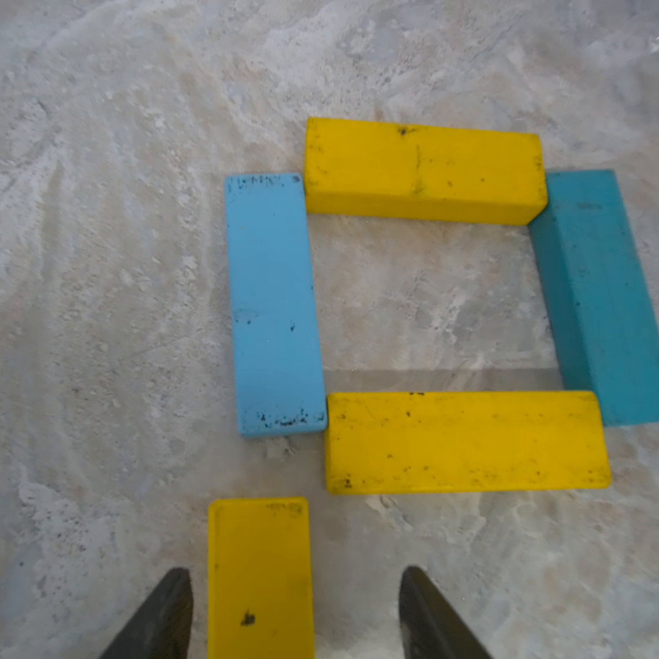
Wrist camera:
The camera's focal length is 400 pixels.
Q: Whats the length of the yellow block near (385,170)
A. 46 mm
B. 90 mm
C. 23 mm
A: B
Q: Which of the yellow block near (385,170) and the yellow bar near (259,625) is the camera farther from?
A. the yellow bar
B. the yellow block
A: B
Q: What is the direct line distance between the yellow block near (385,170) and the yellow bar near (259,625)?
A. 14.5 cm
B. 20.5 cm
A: A
